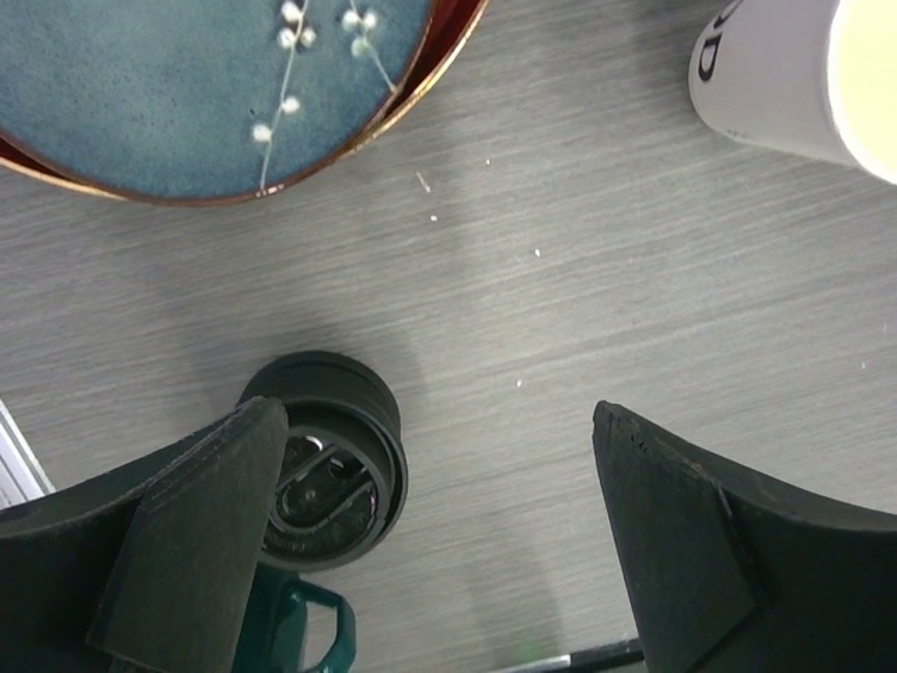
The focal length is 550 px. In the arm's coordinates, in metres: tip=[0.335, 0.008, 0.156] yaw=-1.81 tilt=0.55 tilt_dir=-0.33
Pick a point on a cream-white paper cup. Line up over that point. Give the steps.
Cream-white paper cup: pixel (789, 76)
Spot straight below the gripper: (424, 286)
Error right in the image ~ 0.115 m
Error up in the image ~ 0.090 m
Image right, in the arm's axes = (cos(yaw), sin(yaw)) = (cos(-1.81), sin(-1.81)) = (-0.237, -0.972)
Image up, in the arm's axes = (-sin(yaw), cos(yaw)) = (0.972, -0.237)
Move = error right * image right + error up * image up = 0.115 * (-0.237, -0.972) + 0.090 * (0.972, -0.237) = (0.060, -0.133) m
Goal = tip + move = (0.335, 0.008) + (0.060, -0.133) = (0.395, -0.125) m
Distance to move = sqrt(0.060**2 + (-0.133)**2) = 0.146 m
Lined up already (within 0.02 m)? 0.146 >= 0.02, so no
